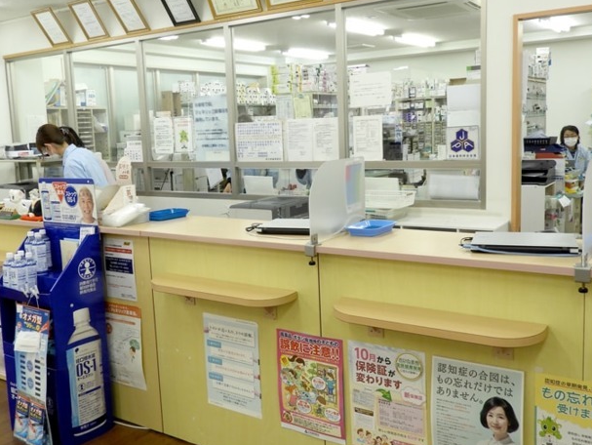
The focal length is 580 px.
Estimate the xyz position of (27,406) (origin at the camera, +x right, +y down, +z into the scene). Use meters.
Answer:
(-1.30, 0.89, 2.75)

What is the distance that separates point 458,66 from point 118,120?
6.80 metres

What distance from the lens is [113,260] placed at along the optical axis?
2.95 meters

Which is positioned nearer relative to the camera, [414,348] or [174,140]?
[414,348]

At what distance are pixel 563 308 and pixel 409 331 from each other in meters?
0.49

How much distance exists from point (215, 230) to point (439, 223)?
186 cm

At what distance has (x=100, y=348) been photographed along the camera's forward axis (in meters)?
2.91

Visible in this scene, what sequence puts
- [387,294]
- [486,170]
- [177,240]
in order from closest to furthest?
[387,294]
[177,240]
[486,170]

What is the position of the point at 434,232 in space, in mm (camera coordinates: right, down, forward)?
(577, 42, 2450)

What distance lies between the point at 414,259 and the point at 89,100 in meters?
4.93

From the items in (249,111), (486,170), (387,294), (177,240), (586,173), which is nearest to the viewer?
(586,173)

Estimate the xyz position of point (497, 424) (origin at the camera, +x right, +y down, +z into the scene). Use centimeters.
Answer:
(69, 69, 203)

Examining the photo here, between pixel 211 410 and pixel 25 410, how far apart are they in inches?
36.1

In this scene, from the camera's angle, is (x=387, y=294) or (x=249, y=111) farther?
(x=249, y=111)

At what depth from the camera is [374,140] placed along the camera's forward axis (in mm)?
4344

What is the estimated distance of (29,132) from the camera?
6294 mm

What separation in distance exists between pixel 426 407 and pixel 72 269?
1.72 m

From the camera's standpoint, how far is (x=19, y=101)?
641cm

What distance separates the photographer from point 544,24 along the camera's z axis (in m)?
8.56

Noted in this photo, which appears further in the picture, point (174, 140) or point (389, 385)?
point (174, 140)

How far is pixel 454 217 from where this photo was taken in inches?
160

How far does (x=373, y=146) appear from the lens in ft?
14.3

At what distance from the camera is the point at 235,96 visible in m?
4.90
